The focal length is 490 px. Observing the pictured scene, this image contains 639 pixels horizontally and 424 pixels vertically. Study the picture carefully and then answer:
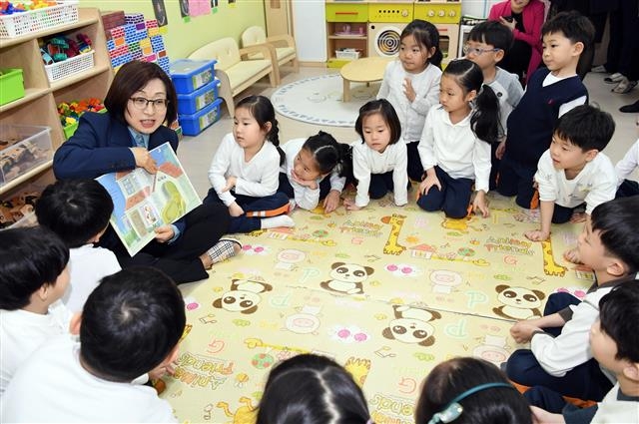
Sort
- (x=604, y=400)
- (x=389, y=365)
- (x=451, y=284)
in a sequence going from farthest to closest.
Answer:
(x=451, y=284), (x=389, y=365), (x=604, y=400)

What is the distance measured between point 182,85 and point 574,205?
2.57m

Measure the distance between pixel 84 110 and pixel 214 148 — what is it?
2.85 ft

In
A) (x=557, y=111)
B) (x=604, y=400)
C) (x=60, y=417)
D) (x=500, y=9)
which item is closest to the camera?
(x=60, y=417)

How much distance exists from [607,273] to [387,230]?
103 cm

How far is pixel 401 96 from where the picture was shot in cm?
276

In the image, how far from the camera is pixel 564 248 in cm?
213

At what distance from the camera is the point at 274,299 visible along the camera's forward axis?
189cm

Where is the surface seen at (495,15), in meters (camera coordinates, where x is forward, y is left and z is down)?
(3.51, -1.25, -1.40)

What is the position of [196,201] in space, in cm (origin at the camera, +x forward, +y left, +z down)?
(211, 53, -5)

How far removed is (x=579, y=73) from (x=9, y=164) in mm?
3396

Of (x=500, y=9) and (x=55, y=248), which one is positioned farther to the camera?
(x=500, y=9)

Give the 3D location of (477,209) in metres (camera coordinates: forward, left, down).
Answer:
(2.44, -0.78, -0.01)

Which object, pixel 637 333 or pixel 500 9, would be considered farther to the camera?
pixel 500 9

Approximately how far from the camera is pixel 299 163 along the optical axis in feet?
7.76

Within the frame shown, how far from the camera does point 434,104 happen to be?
8.81 feet

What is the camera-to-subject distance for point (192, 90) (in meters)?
3.49

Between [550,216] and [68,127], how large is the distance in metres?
2.40

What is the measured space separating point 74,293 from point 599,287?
148 cm

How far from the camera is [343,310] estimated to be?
181 centimetres

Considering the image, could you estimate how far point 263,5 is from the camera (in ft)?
17.1

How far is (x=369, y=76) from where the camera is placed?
13.2 feet

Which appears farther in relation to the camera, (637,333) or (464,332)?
(464,332)
